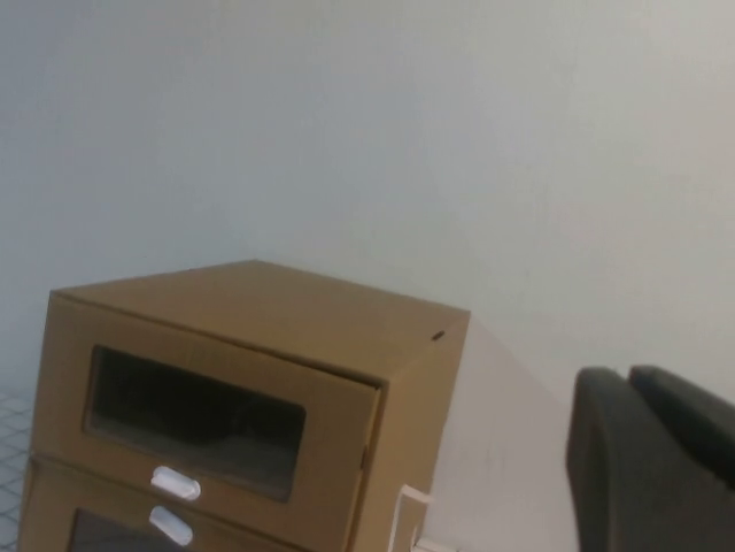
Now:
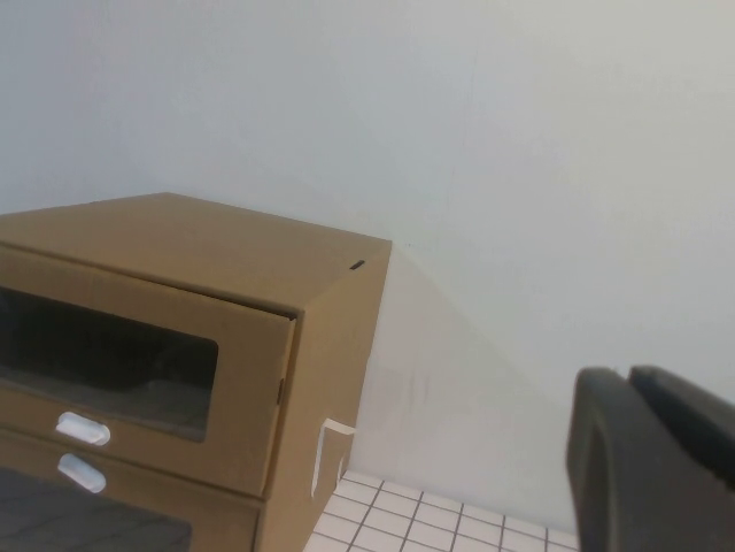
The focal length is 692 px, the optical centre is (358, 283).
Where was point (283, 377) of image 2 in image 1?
[366, 444]
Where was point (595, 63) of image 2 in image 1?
[680, 142]
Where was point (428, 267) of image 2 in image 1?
[507, 337]
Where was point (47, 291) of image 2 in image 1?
[153, 352]
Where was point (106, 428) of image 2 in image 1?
[197, 484]
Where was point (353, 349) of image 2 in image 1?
[430, 416]
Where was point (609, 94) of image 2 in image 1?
[694, 173]
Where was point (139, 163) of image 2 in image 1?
[233, 229]
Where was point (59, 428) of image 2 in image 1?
[153, 481]
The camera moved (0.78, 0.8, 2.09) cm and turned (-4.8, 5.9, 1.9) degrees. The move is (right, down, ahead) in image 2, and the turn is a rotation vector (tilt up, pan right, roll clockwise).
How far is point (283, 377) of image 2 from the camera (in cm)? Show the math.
Same point in image 1: (366, 444)
Lens distortion: small
With the camera's turn undone = (366, 444) rotated by (4.8, -5.9, -1.9) degrees = (299, 385)
Parallax in x = 299 - 283 = 16 px
Pixels from centre = 299 - 358 = -59 px
Depth = (focal length * move right - pixels from centre * move ahead) / parallax = (692 * 0.78 - (-59) * 2.09) / 16 = (539.76 - (-123.31)) / 16 = 663.07 / 16 = 41.4 cm
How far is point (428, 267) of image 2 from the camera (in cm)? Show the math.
Same point in image 1: (507, 337)
Lens distortion: small
With the camera's turn undone = (507, 337) rotated by (4.8, -5.9, -1.9) degrees = (434, 275)
Parallax in y = 275 - 267 = 8 px, too small to triangulate
Estimated depth ≈ 74.8 cm
